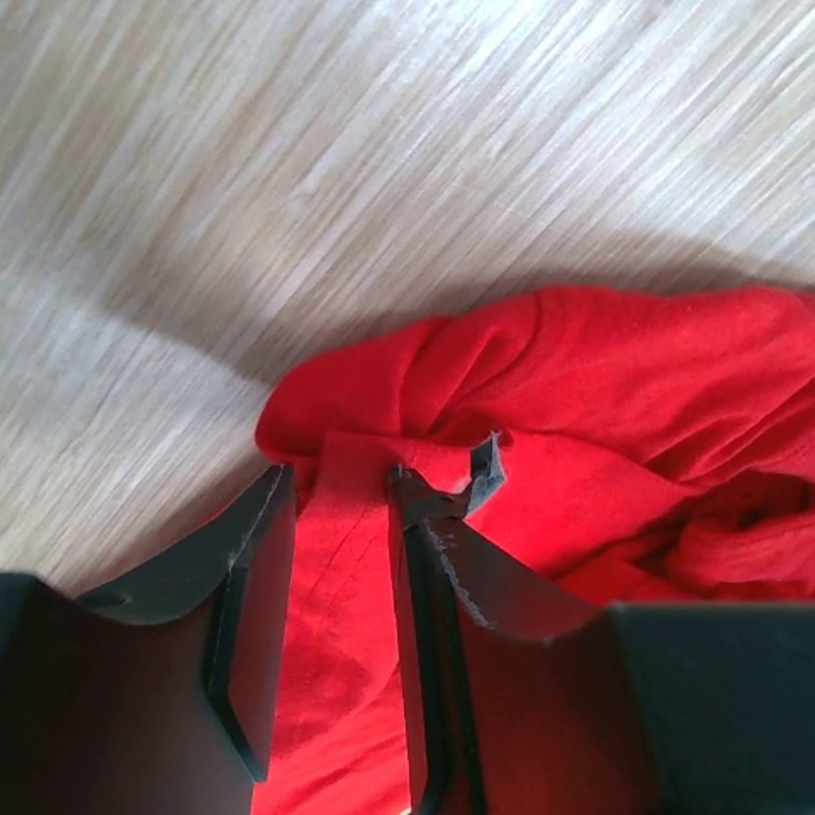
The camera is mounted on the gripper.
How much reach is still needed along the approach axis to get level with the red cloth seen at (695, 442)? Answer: 3.8 centimeters
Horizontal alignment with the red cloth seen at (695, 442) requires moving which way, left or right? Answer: Right
